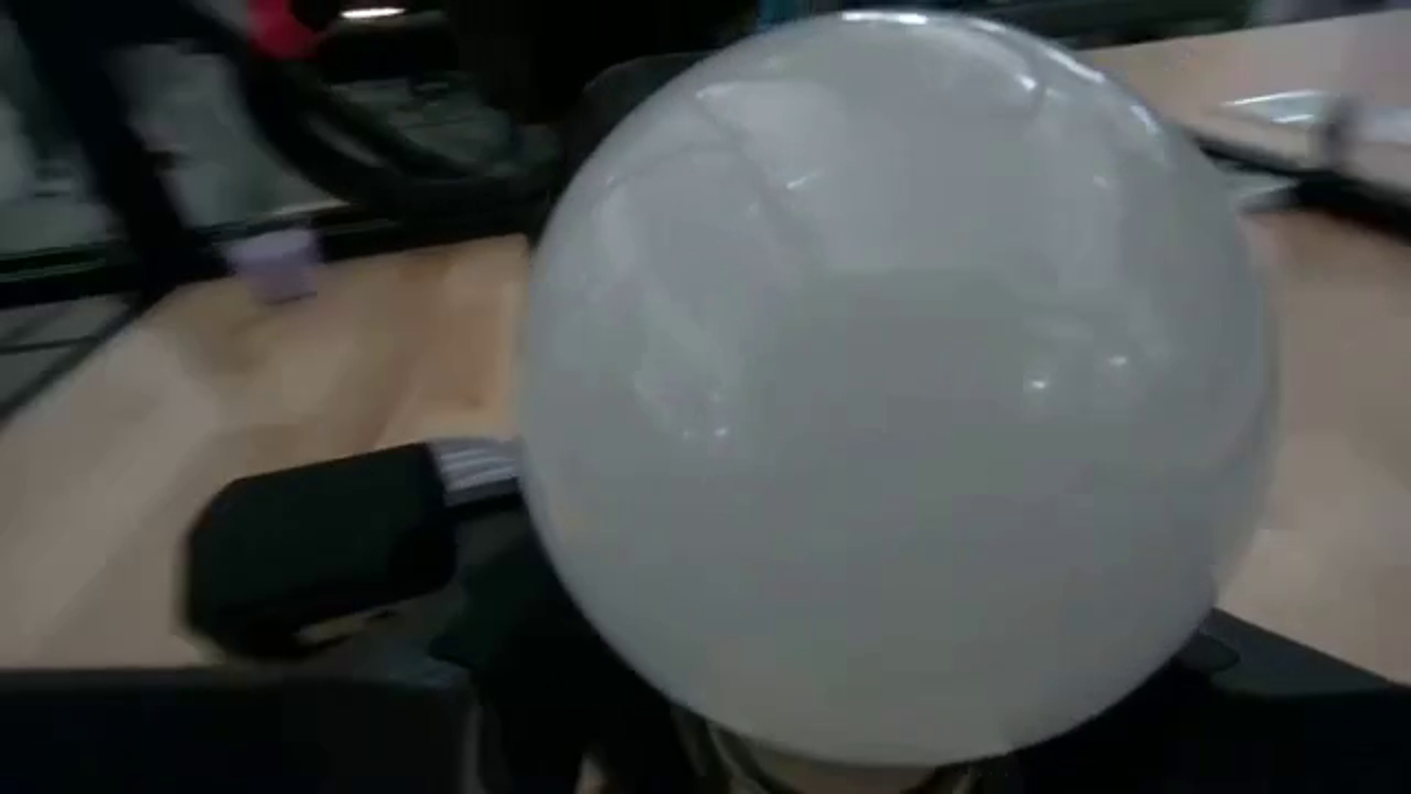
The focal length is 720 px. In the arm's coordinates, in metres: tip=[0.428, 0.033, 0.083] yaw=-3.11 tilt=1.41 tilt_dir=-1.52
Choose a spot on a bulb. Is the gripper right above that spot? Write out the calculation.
Bulb: at (898, 365)
Going straight down, the gripper lands: below the picture
Error right in the picture ~ 0.009 m
Error up in the picture ~ -0.037 m, ignoring height (the point only appears above the landing spot because of the viewpoint)
Picture right, in the arm's axes = (cos(yaw), sin(yaw)) = (cos(-3.11), sin(-3.11)) = (-1.000, -0.032)
Picture up, in the arm's axes = (-sin(yaw), cos(yaw)) = (0.032, -1.000)
Move = error right * picture right + error up * picture up = 0.009 * (-1.000, -0.032) + (-0.037) * (0.032, -1.000) = (-0.010, 0.037) m
Goal = tip + move = (0.428, 0.033) + (-0.010, 0.037) = (0.418, 0.070) m
Distance to move = sqrt((-0.010)**2 + 0.037**2) = 0.038 m
Lined up (within 0.02 m)? 0.038 >= 0.02, so no
